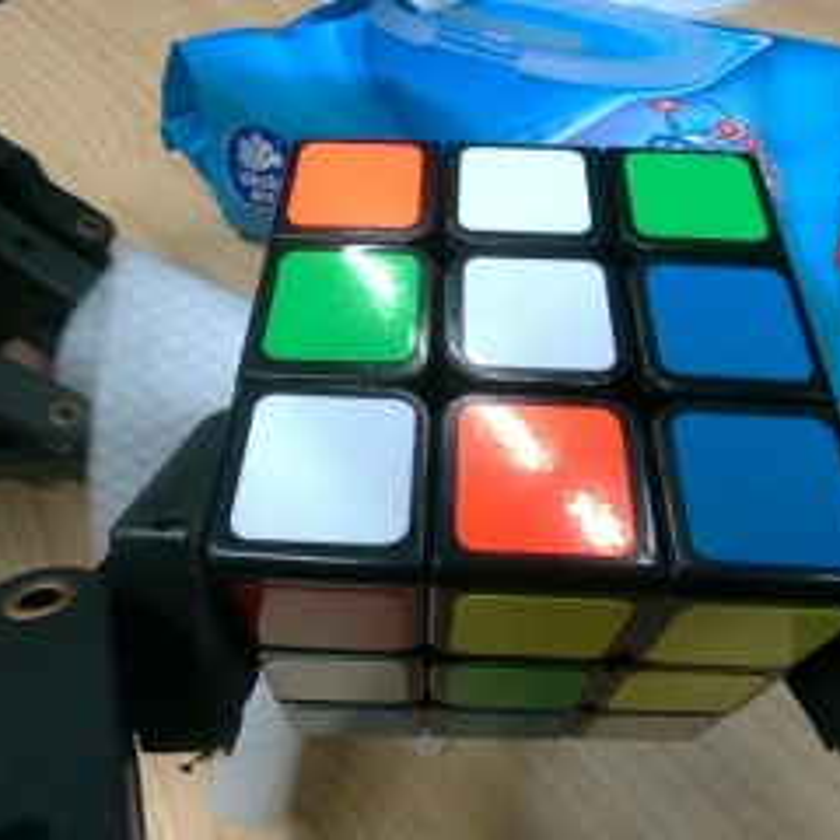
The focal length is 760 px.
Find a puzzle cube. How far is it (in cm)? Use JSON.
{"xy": [526, 435], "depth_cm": 6.0}
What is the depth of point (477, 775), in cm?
15.7
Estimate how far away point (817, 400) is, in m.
0.063
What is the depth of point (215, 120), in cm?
23.5
